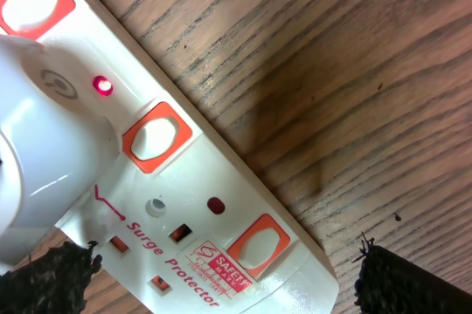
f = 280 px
The horizontal offset in the image from the tool tip to the red light at (102, 84) is 4 cm left.
In the gripper's camera frame, the direction toward the red light at (102, 84) is up.
The forward distance from the fingertips along the tool axis to the red light at (102, 84) is 2 cm.
